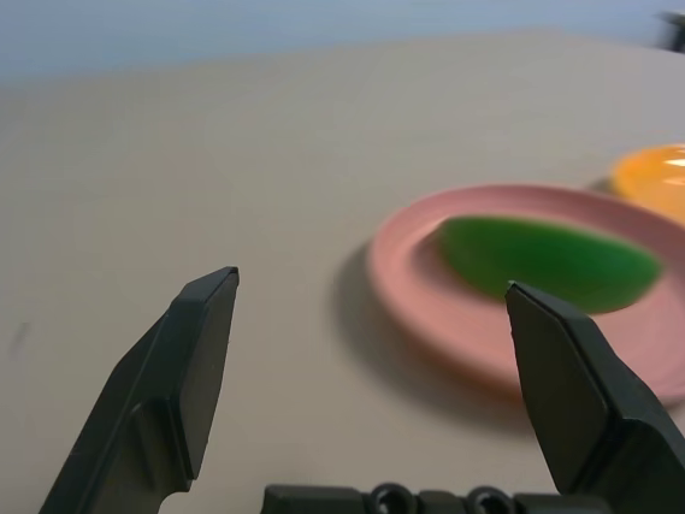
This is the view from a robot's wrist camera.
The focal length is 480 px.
**Question:** What's the camera depth reading for the spot at (154, 500) in mm?
**Answer:** approximately 84 mm

**Question:** Of the spot at (531, 378) and the spot at (164, 489), which one is farther from the camera?
**Answer:** the spot at (531, 378)

**Question:** The spot at (98, 478) is how far from the camera in mm?
**Answer:** approximately 66 mm

**Question:** What's the depth of the spot at (118, 443) in this frame in mm?
**Answer:** approximately 71 mm

